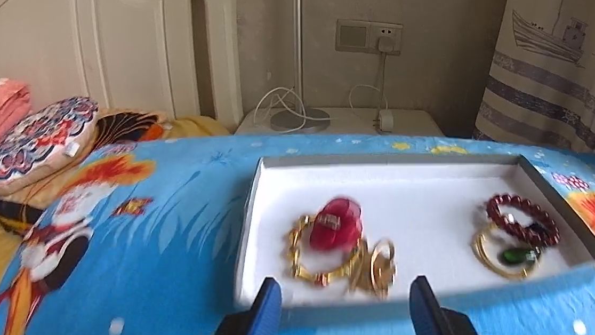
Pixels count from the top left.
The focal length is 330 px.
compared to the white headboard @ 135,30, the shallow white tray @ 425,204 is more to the right in this shot.
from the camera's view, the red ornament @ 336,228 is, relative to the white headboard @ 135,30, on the right.
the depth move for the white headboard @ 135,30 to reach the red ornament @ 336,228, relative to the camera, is closer
